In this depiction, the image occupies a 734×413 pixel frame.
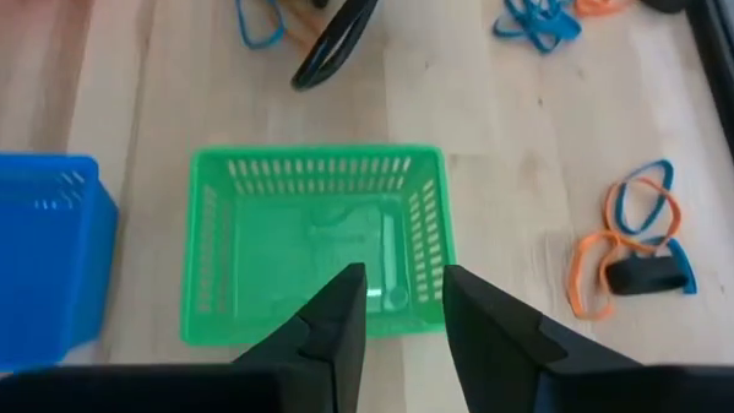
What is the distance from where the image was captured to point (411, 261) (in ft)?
0.92

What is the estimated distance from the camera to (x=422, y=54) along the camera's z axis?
33.8cm

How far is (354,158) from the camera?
252 mm

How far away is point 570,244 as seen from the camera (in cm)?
30.1

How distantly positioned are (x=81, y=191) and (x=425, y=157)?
0.22 m

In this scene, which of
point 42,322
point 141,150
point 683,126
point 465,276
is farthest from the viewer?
point 683,126

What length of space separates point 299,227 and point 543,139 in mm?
211

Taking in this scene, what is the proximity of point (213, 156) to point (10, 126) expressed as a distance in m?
0.17

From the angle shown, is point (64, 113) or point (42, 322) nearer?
point (42, 322)

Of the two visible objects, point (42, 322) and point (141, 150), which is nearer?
point (42, 322)

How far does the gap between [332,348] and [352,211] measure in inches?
8.92

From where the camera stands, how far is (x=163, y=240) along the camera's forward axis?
0.883 ft

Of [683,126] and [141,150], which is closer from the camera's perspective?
[141,150]

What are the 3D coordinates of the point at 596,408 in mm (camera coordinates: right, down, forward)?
(27, 24, 46)

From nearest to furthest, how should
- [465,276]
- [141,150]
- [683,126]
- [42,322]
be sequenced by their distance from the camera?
1. [465,276]
2. [42,322]
3. [141,150]
4. [683,126]

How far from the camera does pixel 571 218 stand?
0.31 m

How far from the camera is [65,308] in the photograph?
198 millimetres

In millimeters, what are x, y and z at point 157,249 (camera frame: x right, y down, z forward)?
(-142, 29, 267)

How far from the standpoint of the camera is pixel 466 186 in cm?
30.6

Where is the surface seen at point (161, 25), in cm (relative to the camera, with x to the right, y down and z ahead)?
(-16.6, -14.6, 31.9)

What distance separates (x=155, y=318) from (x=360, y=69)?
23.9 cm

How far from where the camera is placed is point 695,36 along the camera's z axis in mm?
379

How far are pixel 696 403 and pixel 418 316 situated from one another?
213 millimetres
